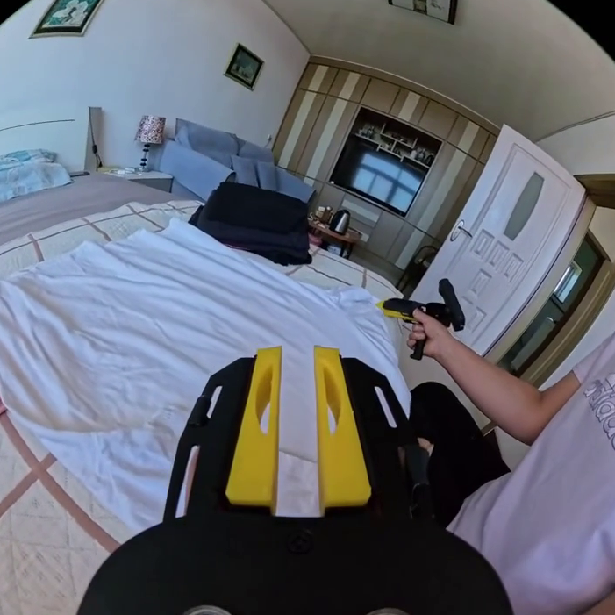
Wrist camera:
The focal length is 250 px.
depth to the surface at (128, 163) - 1.45 m
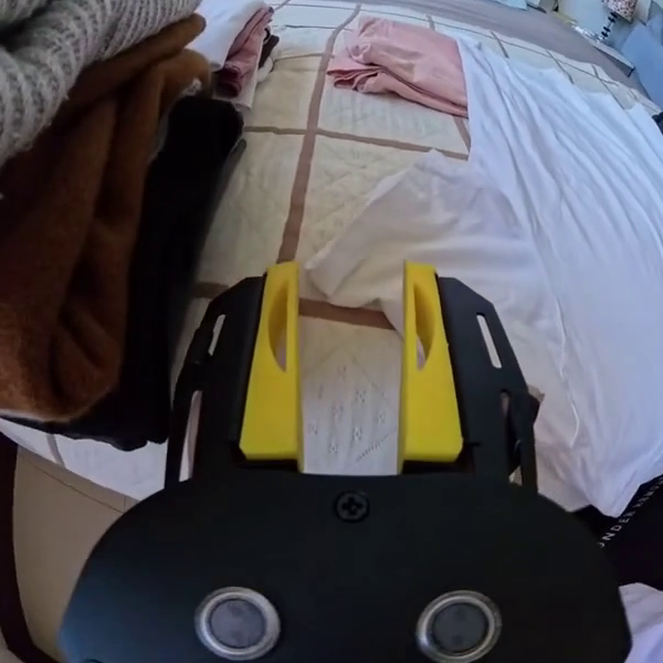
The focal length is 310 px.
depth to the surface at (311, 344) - 0.19 m
